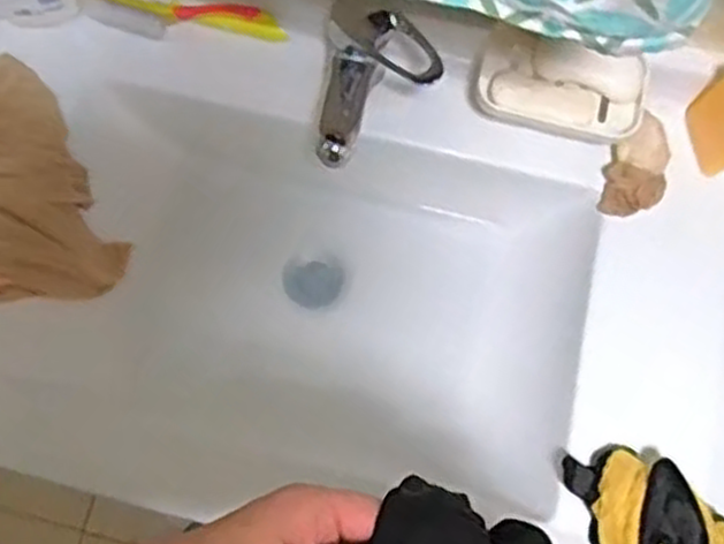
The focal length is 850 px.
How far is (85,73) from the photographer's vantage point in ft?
2.451

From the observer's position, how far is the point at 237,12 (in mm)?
746

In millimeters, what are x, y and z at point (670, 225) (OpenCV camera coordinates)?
(261, -40, 736)

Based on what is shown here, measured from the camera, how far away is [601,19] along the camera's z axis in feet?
1.381

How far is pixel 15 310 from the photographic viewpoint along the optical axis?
2.330ft

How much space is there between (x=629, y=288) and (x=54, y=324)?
49.3 cm

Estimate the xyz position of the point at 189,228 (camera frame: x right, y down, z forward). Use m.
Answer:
(-0.171, -0.043, 0.828)

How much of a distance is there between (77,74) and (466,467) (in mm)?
501

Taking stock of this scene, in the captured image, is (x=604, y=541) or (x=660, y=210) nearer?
(x=604, y=541)

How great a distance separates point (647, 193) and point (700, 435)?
0.649 ft

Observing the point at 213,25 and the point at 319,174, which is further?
the point at 319,174

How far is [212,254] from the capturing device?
0.832 m

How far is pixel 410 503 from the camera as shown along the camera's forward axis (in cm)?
40.5

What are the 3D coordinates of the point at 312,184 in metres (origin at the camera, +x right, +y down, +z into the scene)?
(-0.049, -0.085, 0.828)

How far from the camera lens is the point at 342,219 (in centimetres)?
83.2

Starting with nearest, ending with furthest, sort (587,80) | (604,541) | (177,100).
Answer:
(604,541) < (587,80) < (177,100)

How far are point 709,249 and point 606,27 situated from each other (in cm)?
36.1

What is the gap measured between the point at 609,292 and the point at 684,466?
5.85 inches

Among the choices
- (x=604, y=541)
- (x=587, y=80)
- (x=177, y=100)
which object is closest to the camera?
(x=604, y=541)

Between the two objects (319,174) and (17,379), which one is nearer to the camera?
(17,379)

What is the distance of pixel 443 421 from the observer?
0.802m

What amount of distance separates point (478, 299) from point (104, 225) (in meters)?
0.370

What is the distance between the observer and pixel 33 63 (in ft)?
2.460
